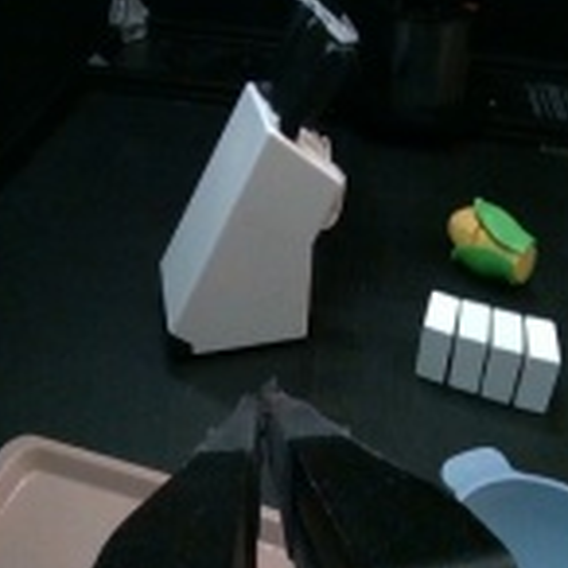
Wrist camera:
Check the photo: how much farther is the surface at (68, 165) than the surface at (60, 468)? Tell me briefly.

Roughly 284 mm farther from the camera.

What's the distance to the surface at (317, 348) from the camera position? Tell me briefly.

Somewhere near 485 mm.

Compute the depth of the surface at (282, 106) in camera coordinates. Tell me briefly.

Maybe 416 mm.

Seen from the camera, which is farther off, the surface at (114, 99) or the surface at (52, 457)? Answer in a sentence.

My answer is the surface at (114, 99).

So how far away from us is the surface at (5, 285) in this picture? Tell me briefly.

522 mm.

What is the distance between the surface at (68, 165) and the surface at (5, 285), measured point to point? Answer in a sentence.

I get 179 mm.

